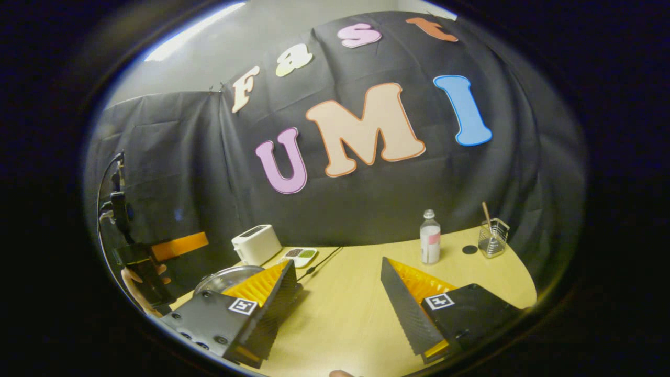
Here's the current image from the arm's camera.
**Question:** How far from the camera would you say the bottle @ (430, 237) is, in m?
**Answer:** Estimated at 0.367 m.

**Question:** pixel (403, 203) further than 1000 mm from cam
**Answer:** no

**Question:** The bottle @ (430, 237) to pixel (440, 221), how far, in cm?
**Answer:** Roughly 18.7 cm in a straight line.

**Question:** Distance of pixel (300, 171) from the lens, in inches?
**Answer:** Estimated at 26.4 in.

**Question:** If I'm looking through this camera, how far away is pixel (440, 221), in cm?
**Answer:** That's 50.3 cm.

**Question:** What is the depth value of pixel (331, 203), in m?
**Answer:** Close to 0.651 m.

